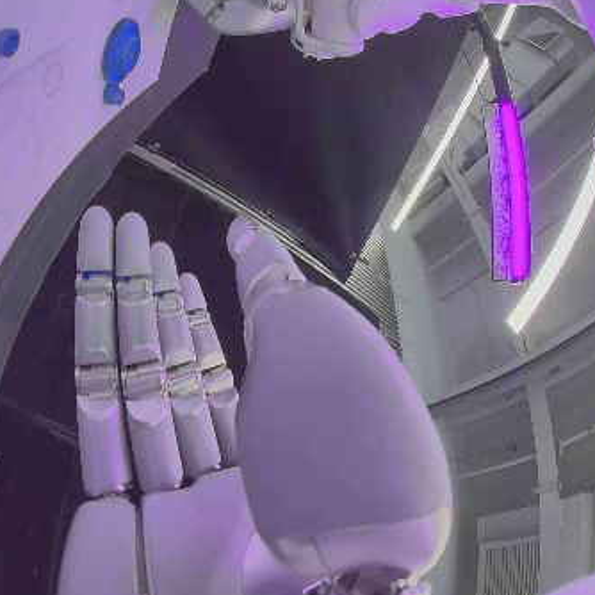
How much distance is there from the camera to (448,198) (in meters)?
2.625

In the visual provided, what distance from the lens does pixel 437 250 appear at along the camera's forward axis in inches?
107.80

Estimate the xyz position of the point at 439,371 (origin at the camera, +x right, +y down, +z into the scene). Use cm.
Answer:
(145.7, 56.9, 219.2)

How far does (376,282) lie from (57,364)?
188.0cm

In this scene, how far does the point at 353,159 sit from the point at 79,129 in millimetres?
983

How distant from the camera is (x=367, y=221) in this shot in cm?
117.0

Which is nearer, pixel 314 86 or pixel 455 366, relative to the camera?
pixel 314 86

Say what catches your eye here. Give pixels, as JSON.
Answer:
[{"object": "long glowing light bar", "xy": [506, 189]}]

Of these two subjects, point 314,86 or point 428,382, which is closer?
point 314,86

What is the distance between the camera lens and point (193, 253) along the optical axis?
2.600 ft

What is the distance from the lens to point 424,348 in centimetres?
208.4

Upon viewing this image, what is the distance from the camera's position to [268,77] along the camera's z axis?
2.416 ft

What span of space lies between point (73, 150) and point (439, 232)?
3293 millimetres

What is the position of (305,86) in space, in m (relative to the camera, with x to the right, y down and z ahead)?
(0.047, -0.622, 0.768)

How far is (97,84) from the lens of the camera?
15.6cm

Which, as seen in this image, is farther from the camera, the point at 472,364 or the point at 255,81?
the point at 472,364

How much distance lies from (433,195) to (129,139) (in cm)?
331.4

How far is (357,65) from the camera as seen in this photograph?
72.6 cm
